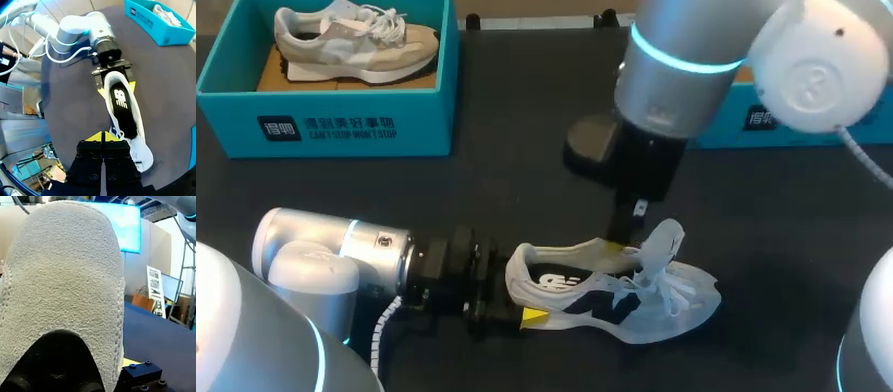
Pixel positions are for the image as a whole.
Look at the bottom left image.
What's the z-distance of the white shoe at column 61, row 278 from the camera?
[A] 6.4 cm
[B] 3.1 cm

A

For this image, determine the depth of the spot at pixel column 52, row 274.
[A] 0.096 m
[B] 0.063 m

B

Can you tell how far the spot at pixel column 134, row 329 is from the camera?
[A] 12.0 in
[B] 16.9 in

A

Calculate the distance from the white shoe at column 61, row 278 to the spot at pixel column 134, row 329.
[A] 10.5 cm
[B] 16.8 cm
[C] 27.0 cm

C

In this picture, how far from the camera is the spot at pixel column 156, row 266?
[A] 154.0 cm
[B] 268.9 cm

B

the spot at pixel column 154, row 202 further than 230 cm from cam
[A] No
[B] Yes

B

